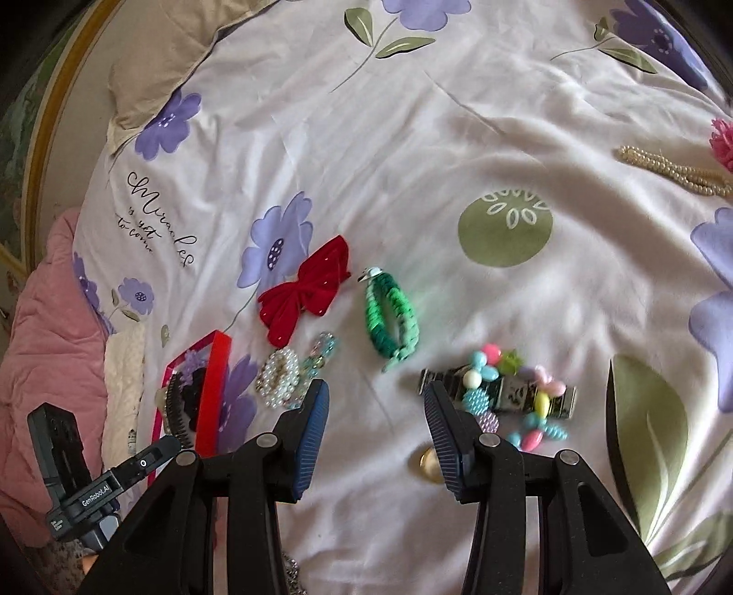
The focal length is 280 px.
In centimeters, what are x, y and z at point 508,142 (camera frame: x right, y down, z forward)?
(11.5, -14.5, 18.7)

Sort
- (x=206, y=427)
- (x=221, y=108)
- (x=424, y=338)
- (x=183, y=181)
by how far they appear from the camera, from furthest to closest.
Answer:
(x=183, y=181)
(x=221, y=108)
(x=206, y=427)
(x=424, y=338)

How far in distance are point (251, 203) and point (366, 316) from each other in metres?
0.335

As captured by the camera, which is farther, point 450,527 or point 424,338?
point 424,338

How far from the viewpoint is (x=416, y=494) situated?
0.418 feet

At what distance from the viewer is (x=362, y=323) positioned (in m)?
0.212

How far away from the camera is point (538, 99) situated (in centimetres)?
19.2

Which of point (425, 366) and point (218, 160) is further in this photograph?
point (218, 160)

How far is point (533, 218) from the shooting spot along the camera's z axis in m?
0.151

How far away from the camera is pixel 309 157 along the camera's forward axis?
0.358 metres

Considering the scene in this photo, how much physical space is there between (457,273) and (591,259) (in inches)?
3.45

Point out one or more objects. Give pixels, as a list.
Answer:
- beige pillow [151, 60]
- colourful bead bracelet [504, 389]
- pearl bracelets [280, 375]
- green bracelet [392, 316]
- pink flower [724, 137]
- pearl necklace [674, 167]

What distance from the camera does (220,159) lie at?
0.371m

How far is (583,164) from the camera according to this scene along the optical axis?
0.419ft

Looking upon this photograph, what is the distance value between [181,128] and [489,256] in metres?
0.534

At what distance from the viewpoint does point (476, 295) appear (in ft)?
0.531

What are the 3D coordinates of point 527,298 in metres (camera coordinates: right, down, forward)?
(0.086, -0.008, 0.141)

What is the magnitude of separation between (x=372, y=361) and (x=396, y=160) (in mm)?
210
